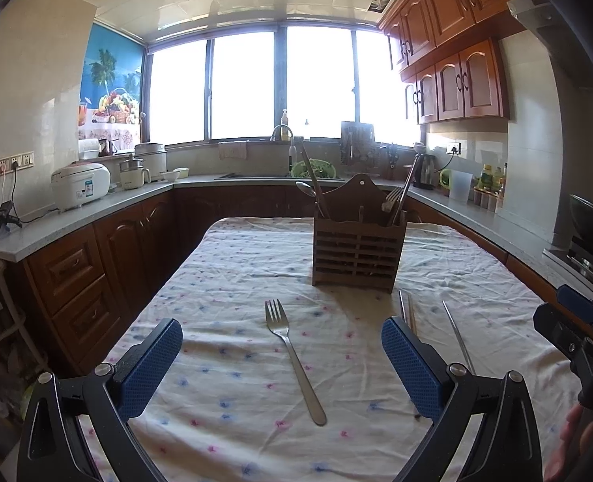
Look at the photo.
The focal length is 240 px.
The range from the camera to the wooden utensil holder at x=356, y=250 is 37.6 centimetres.
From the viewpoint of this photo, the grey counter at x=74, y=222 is 61.6 centimetres away.
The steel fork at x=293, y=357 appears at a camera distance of 25.4 centimetres.
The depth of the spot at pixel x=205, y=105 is 185.6 centimetres.
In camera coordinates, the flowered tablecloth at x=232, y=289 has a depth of 38.4 centimetres.
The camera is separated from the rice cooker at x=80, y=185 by 79.9 centimetres.
